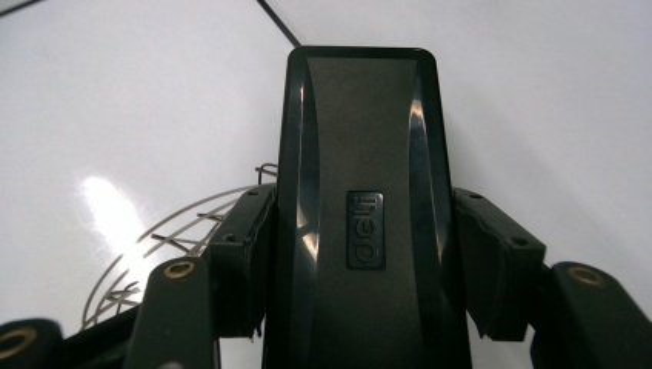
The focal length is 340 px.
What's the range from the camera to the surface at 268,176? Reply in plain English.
Looks like 134 mm.
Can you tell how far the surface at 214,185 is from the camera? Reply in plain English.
133 mm from the camera.
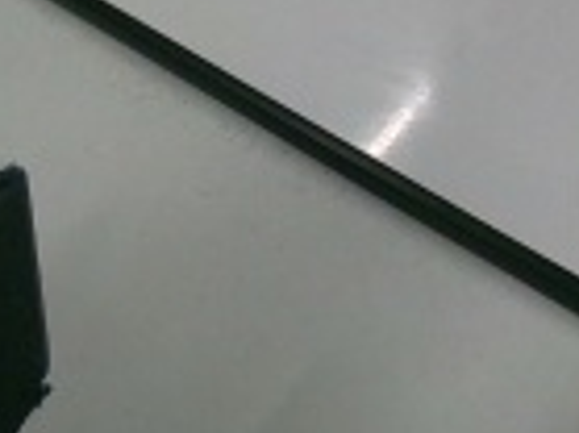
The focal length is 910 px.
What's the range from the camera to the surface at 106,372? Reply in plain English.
Looks like 145 mm.
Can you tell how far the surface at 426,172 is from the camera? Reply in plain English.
161 mm from the camera.
